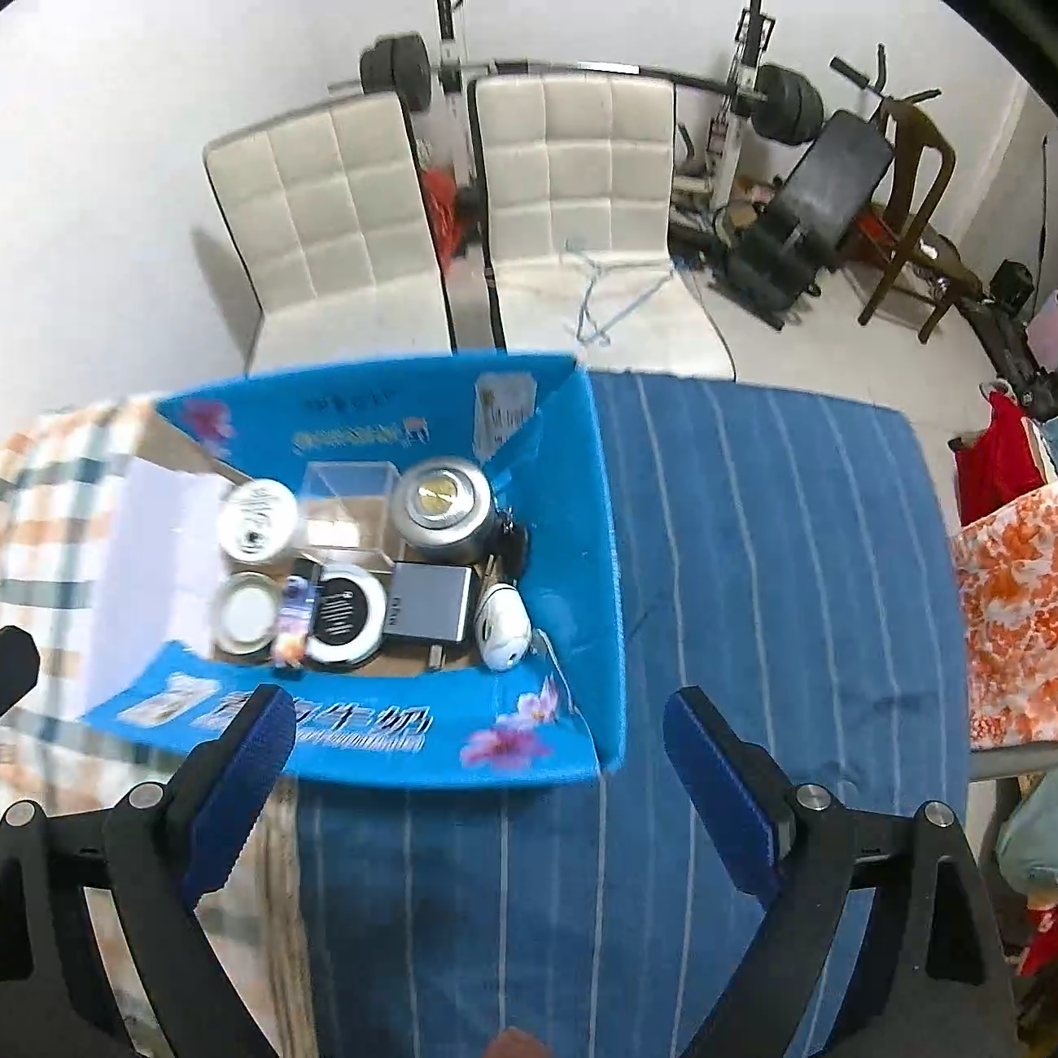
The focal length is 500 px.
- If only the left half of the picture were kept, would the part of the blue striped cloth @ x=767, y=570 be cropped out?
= yes
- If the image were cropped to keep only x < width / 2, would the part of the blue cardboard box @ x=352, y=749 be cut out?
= no
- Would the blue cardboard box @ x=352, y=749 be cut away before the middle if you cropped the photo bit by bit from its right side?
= no
